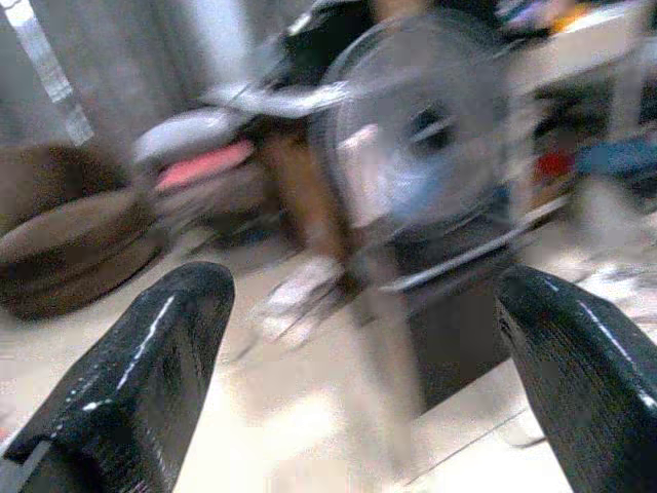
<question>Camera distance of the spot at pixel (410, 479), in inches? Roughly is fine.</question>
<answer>Around 36 in.</answer>
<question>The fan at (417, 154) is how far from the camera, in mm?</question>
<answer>912 mm, roughly.</answer>
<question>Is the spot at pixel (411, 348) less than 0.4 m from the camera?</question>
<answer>nope</answer>
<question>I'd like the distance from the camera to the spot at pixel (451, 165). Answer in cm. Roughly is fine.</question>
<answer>It's roughly 93 cm from the lens.</answer>
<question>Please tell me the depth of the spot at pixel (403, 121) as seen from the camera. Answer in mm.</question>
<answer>Estimated at 906 mm.</answer>
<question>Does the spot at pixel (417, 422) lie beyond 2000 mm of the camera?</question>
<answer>nope</answer>
